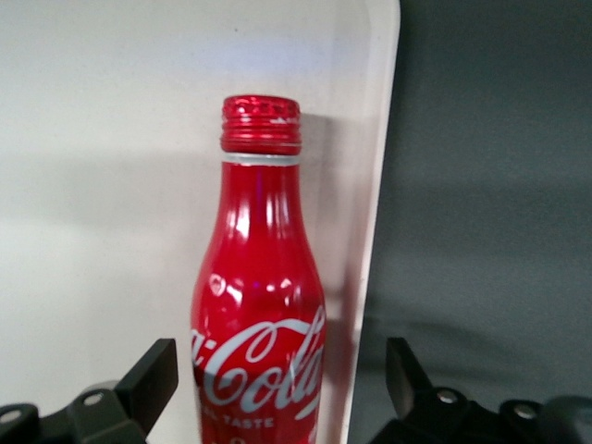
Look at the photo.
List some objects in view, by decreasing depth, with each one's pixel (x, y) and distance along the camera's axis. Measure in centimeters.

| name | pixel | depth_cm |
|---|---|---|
| white plastic tray | [110, 154] | 17.1 |
| red coca-cola bottle | [258, 321] | 11.9 |

